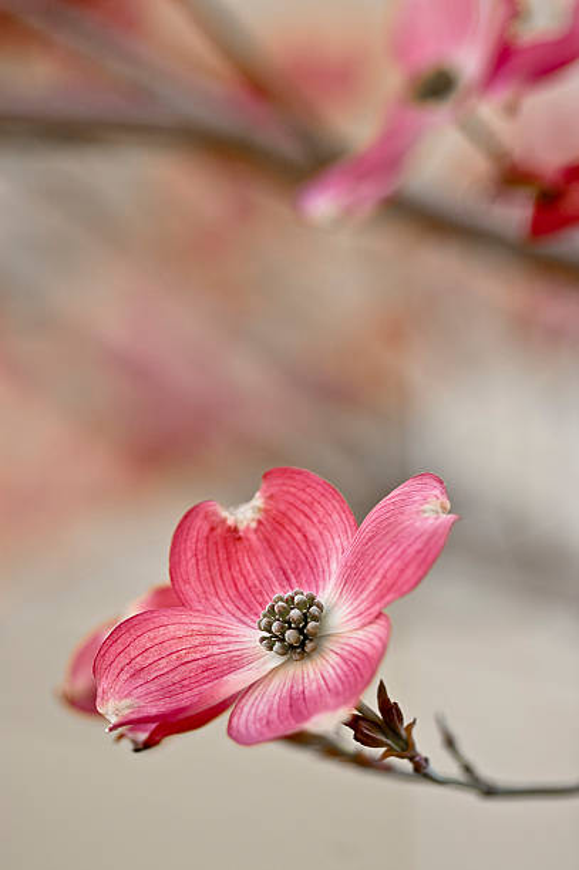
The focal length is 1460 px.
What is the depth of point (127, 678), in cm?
23.6
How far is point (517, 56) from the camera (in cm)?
30.6
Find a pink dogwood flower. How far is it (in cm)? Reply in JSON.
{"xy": [273, 607], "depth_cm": 25.3}
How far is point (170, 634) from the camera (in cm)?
23.9
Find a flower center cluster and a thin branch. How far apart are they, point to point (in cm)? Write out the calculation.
Flower center cluster: pixel (292, 624), depth ≈ 24.8 cm
Thin branch: pixel (457, 752), depth ≈ 28.0 cm
Offset in the image plane ≈ 4.3 cm
Depth offset = 28.0 − 24.8 = 3.2 cm
Distance = √(offset in the image plane² + depth offset²) = √(4.3² + 3.2²) = 5.4 cm
